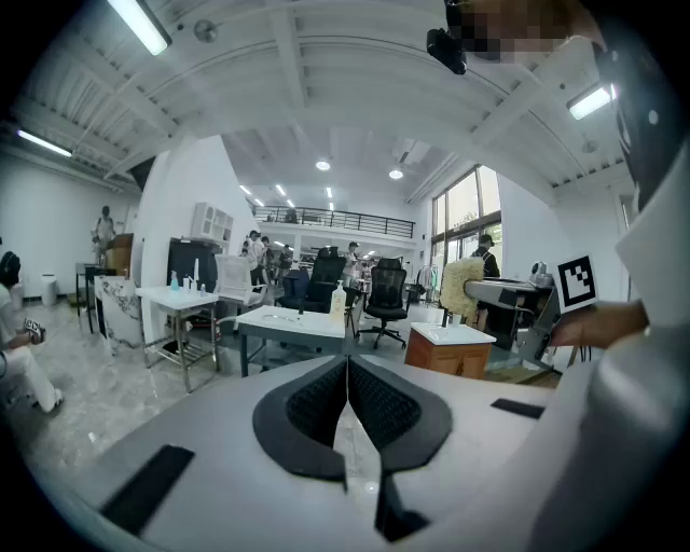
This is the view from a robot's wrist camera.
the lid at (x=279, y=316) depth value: 111 cm
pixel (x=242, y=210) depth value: 397 cm
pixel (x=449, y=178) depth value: 463 cm
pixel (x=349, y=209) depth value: 682 cm
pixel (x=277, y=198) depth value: 662 cm
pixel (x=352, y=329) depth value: 222 cm
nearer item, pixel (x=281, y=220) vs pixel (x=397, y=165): pixel (x=397, y=165)
